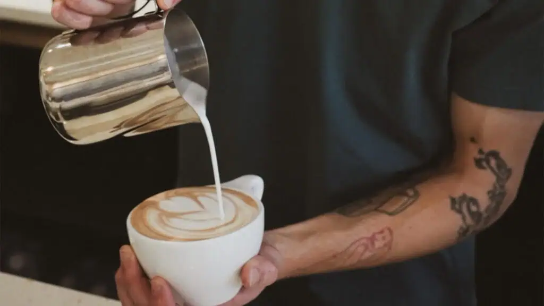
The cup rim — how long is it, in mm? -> About 104 mm.
